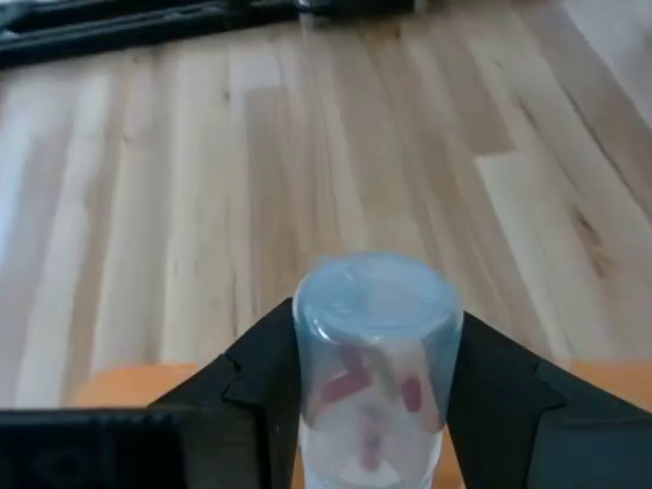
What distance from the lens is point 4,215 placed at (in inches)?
13.53

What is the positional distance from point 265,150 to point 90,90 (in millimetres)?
192

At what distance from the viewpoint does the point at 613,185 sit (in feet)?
0.973

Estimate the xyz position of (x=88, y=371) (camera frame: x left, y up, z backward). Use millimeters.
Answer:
(146, -78, -272)

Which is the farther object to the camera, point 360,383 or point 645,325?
point 645,325

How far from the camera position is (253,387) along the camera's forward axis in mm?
67

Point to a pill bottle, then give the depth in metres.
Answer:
(375, 374), 0.079 metres

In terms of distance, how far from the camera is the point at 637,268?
0.265 m

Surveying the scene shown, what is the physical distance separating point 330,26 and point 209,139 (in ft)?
0.545

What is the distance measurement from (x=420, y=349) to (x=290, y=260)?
221mm

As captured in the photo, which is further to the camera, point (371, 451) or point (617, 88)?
point (617, 88)

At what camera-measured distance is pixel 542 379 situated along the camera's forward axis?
6.6 centimetres

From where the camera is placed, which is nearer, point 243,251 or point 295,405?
point 295,405

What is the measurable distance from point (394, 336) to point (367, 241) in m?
0.220

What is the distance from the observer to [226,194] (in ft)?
1.078

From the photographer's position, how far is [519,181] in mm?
306

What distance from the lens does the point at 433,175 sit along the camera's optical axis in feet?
1.038

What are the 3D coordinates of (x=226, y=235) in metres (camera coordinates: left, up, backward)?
(0.070, 0.006, -0.311)
